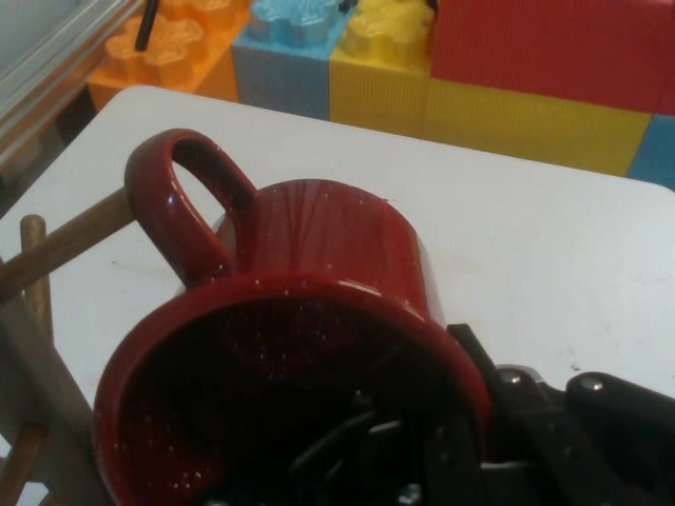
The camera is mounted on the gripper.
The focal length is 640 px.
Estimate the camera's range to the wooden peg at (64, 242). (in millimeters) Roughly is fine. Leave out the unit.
186
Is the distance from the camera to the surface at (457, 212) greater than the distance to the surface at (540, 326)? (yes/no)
Yes
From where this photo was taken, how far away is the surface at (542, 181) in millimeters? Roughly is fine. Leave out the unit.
623
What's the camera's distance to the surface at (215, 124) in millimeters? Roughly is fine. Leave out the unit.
684
